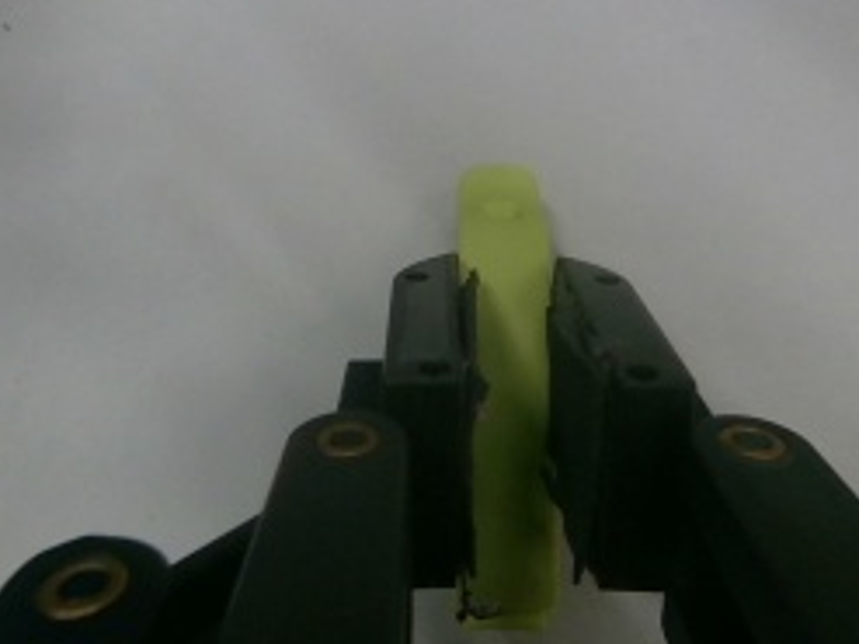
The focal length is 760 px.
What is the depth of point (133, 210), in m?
0.13
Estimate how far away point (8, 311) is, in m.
0.12
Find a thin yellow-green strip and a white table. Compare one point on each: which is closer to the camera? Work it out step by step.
Thin yellow-green strip: at (506, 238), depth ≈ 9.1 cm
White table: at (43, 127), depth ≈ 13.6 cm
Comparison: 9.1 < 13.6
Closer to the camera: thin yellow-green strip
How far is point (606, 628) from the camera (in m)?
0.10
